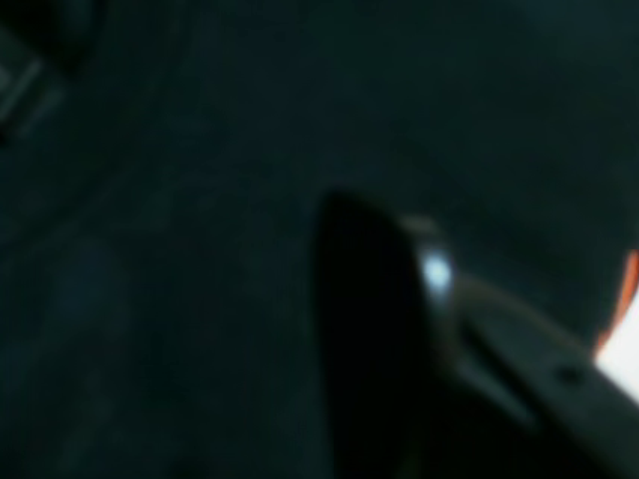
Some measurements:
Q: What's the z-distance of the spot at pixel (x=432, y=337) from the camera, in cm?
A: ~8.8 cm
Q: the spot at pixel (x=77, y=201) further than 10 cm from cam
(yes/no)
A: yes
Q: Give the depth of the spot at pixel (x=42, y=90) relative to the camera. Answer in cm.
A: ~19.5 cm
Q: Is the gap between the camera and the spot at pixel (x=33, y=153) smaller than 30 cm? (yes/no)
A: yes
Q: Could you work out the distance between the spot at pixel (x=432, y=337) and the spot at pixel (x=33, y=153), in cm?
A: ~13.2 cm
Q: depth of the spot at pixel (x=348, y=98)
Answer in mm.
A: ~208 mm
